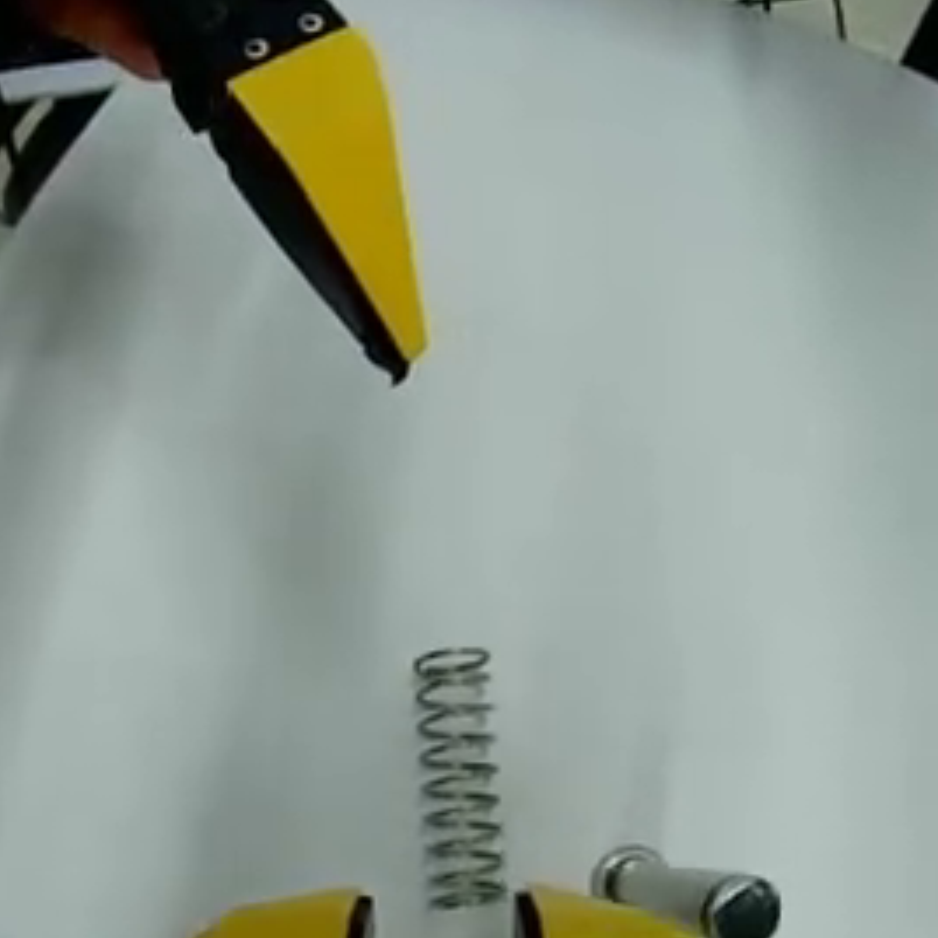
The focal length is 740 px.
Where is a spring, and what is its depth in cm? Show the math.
Position in the image: (463, 848)
Opposite edges: (451, 648), (467, 903)
Apparent size = sqrt((467 - 451)^2 + (903 - 648)^2) = 256 px
Actual size ≈ 5.3 cm
Distance from the camera = focal length * actual size / apparent size = 740 * 5.3 / 256 = 15.3 cm
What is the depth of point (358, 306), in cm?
8.9
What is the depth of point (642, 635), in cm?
15.9
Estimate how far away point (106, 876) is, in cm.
13.8
